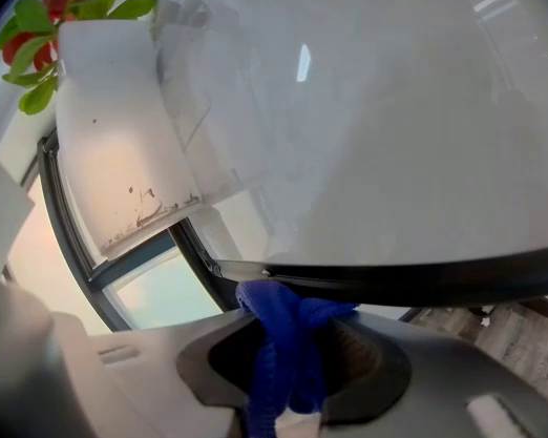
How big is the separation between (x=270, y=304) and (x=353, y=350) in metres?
0.053

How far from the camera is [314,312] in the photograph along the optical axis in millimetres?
84

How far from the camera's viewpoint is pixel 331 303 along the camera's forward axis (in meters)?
0.081

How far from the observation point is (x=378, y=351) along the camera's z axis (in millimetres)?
44

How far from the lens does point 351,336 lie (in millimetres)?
62

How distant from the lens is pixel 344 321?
70 millimetres

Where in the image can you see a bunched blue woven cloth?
(281, 361)

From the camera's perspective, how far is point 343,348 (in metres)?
0.067

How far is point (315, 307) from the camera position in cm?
8.5

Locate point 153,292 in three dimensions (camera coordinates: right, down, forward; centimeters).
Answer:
(-49.3, 28.6, 53.5)

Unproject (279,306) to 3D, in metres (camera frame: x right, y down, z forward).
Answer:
(0.003, 0.054, 0.090)

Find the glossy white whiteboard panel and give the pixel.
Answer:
(398, 116)

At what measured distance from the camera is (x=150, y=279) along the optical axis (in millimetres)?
530
